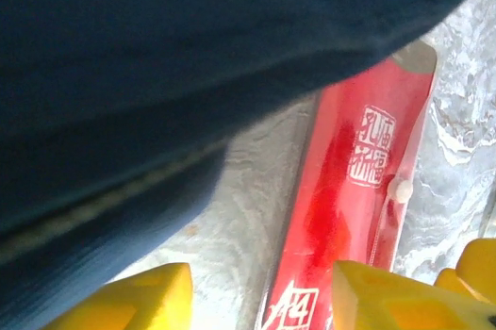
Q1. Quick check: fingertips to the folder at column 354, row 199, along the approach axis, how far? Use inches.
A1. 3

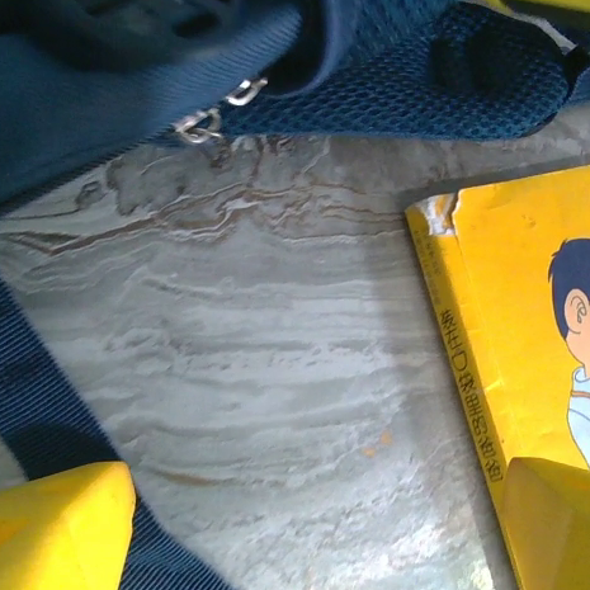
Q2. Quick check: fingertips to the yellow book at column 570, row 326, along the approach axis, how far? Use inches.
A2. 3

